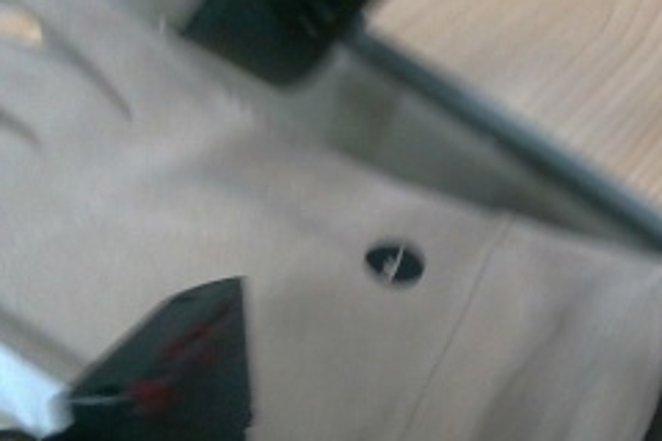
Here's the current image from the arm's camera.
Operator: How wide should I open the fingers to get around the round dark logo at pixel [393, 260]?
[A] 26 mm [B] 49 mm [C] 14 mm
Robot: C
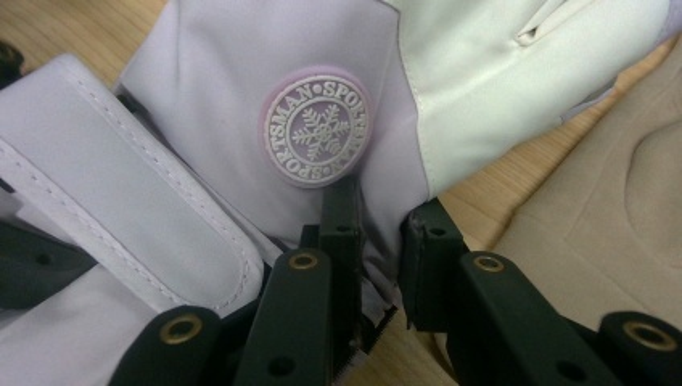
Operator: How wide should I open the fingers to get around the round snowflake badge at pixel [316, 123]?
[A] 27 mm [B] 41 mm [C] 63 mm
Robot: A
